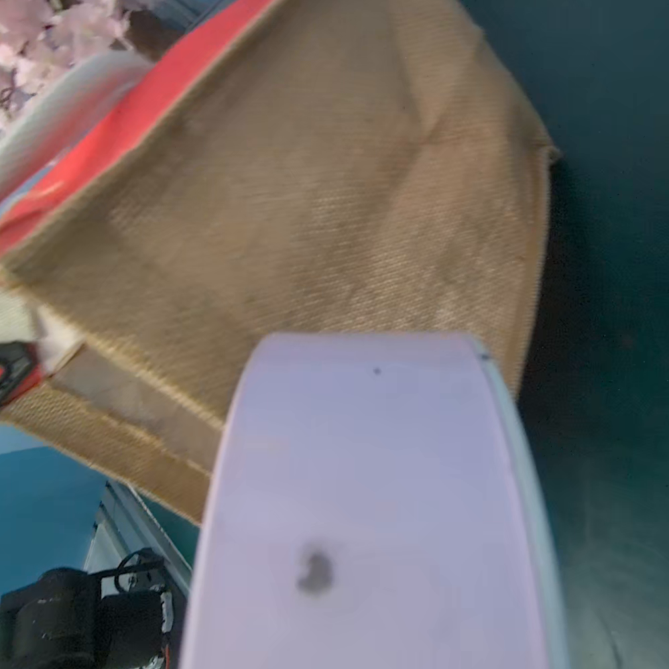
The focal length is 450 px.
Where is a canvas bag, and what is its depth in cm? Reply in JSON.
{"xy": [307, 177], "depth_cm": 17.7}
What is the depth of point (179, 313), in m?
0.141
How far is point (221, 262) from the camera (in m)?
0.151
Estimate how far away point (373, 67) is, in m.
0.208
